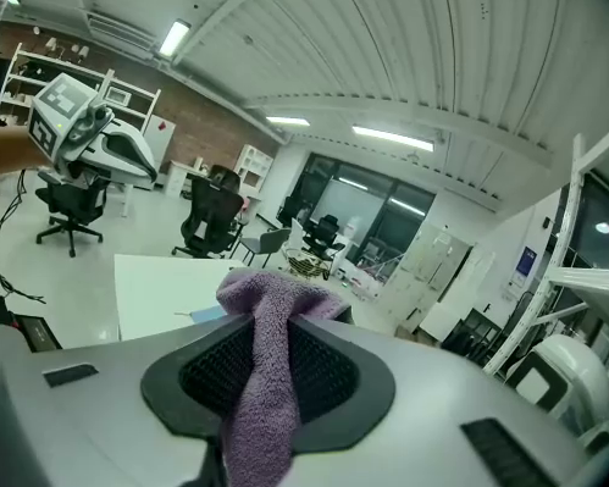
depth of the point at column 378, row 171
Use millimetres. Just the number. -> 3935
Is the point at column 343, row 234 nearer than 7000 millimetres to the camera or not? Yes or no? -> yes
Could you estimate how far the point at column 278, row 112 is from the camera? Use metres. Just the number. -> 3.632
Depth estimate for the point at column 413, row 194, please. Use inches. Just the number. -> 147.9
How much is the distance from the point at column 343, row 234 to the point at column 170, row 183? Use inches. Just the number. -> 157.2
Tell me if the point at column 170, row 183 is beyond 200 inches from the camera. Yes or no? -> no
